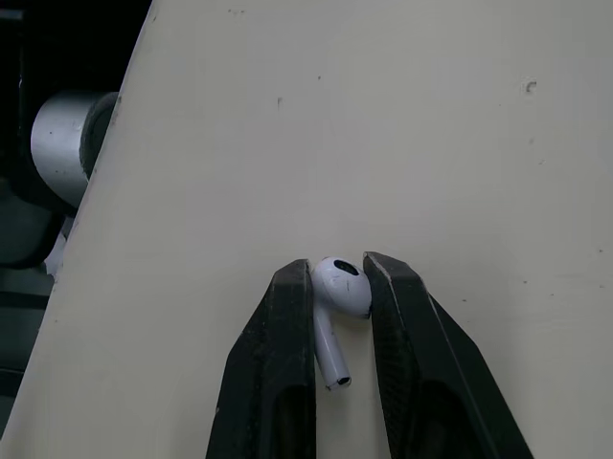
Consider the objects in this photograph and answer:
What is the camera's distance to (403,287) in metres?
0.077

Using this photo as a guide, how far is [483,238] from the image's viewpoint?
10.4cm

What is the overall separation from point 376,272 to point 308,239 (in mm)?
29

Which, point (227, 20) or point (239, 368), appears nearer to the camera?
point (239, 368)

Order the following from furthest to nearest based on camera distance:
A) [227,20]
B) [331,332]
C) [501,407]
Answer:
[227,20] > [331,332] > [501,407]

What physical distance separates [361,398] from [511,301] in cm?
4.7

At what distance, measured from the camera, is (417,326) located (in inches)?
2.70

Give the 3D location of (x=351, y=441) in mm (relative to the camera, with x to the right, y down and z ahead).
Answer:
(11, 51, 90)

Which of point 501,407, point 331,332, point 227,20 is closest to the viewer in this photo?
point 501,407

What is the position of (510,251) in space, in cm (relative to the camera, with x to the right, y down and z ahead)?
(5.6, 0.6, 10.2)

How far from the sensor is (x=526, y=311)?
9.8 cm

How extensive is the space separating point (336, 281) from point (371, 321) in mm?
13

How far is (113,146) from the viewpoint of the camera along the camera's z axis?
12.5cm

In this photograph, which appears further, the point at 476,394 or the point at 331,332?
the point at 331,332

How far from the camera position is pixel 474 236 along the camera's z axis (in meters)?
0.104

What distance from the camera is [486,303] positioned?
0.326 feet

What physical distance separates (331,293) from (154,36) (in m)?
0.114

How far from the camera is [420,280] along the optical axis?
78 mm

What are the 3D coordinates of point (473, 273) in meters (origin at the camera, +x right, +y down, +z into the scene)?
(0.045, 0.011, 0.102)

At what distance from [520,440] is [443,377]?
0.042 ft

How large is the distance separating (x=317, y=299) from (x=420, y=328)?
0.029 meters

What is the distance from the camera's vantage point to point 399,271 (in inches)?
3.23

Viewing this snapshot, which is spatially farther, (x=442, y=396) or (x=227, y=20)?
(x=227, y=20)
